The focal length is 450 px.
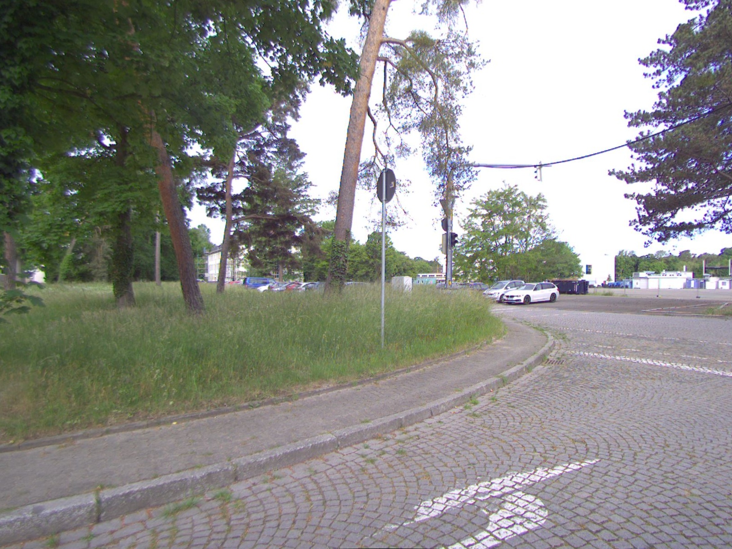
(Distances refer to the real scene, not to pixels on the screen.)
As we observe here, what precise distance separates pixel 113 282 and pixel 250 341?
12172 millimetres

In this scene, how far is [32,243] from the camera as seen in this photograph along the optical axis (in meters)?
13.8

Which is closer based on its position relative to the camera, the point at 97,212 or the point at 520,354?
the point at 520,354

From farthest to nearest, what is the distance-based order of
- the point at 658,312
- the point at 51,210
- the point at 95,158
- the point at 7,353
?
the point at 658,312 → the point at 95,158 → the point at 51,210 → the point at 7,353

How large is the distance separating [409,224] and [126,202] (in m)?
9.23

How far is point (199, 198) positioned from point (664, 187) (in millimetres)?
29146

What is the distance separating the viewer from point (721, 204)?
27687 mm

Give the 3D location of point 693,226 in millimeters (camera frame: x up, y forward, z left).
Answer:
(2753, 25985, -19598)

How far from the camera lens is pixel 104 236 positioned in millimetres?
15201

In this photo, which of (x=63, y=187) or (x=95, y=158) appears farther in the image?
(x=95, y=158)

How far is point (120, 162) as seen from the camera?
276 inches

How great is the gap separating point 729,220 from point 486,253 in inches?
677

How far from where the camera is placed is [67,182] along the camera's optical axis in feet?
53.4

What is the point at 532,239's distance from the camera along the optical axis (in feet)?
148

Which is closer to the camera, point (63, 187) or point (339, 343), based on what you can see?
point (339, 343)

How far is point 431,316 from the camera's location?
9.15m

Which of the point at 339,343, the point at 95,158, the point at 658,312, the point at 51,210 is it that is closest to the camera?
the point at 339,343

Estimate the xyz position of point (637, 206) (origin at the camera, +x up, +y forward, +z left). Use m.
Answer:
(3.92, 26.34, -16.38)

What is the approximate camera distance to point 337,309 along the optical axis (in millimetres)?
8788

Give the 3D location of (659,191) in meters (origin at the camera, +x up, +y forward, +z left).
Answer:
(4.93, 26.91, -18.11)

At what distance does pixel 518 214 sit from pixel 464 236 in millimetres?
7779

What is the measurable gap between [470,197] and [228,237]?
25011mm

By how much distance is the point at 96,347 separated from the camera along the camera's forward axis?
567 cm
